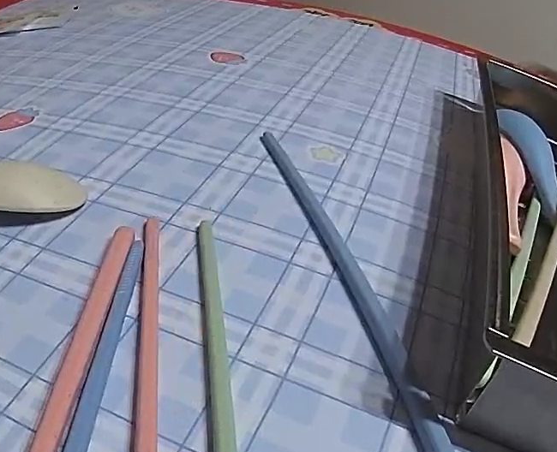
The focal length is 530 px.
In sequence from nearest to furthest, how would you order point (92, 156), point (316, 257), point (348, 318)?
1. point (348, 318)
2. point (316, 257)
3. point (92, 156)

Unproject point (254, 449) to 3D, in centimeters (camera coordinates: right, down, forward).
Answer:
(-0.5, 6.0, 13.3)

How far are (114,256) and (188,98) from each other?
0.151 meters

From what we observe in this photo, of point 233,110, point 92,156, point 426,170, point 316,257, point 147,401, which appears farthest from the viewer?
point 233,110

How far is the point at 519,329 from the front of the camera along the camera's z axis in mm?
174

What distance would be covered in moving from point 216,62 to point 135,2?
0.213 m

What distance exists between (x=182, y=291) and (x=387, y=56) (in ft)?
1.068

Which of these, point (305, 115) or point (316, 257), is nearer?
point (316, 257)

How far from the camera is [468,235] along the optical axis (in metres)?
0.231

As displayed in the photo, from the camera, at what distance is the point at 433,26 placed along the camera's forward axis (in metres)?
1.163

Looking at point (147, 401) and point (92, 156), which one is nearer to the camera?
point (147, 401)

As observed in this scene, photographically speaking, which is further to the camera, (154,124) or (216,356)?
(154,124)

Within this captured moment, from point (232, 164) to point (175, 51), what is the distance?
173mm

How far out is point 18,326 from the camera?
15.6cm

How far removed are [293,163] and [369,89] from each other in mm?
131

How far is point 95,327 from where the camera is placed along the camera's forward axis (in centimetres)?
15.8

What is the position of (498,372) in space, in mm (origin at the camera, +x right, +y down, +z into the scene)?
(61, 35, 130)

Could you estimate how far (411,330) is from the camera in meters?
0.178

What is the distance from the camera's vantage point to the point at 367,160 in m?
0.269

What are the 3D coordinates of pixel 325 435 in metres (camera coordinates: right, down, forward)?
(0.015, 0.057, 0.140)

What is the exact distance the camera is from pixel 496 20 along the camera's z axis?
109.7 cm

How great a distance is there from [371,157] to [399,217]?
0.052 metres

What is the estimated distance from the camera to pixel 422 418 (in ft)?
0.471
